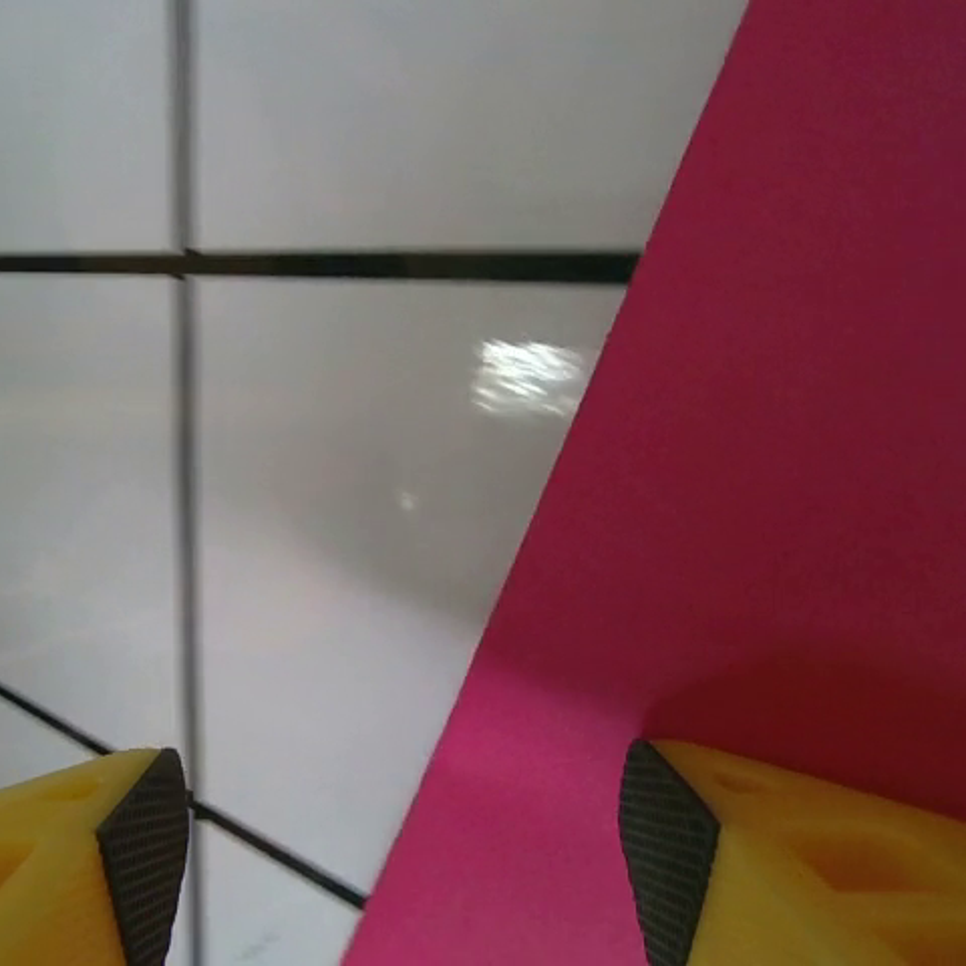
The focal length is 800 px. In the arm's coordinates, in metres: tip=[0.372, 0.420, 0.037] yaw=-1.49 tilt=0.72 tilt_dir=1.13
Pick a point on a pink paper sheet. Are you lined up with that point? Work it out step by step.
Pink paper sheet: at (773, 564)
Spot straight below the gripper: (485, 730)
Error right in the picture ~ 0.035 m
Error up in the picture ~ 0.026 m
Picture right, in the arm's axes = (cos(yaw), sin(yaw)) = (cos(-1.49), sin(-1.49)) = (0.081, -0.997)
Picture up, in the arm's axes = (-sin(yaw), cos(yaw)) = (0.997, 0.081)
Move = error right * picture right + error up * picture up = 0.035 * (0.081, -0.997) + 0.026 * (0.997, 0.081) = (0.029, -0.033) m
New position = tip + move = (0.372, 0.420) + (0.029, -0.033) = (0.401, 0.387) m
Length of the move = sqrt(0.029**2 + (-0.033)**2) = 0.044 m
Lined up (within 0.02 m)? 0.044 >= 0.02, so no
